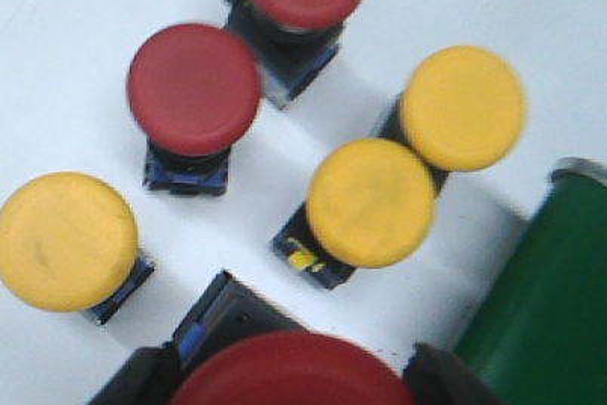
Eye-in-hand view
If the image were wrongly displayed as its mirror image, which way would one look from the yellow button at column 64, row 233 to find the red button at column 194, row 77, left or right?
A. left
B. right
A
Printing this photo line by line beginning at the top, would the yellow button at column 64, row 233 start printing earlier than the red button at column 194, row 77?
A. yes
B. no
B
After rotating the image 360 degrees, does the yellow button at column 64, row 233 appear to the left of the red button at column 194, row 77?
A. no
B. yes
B
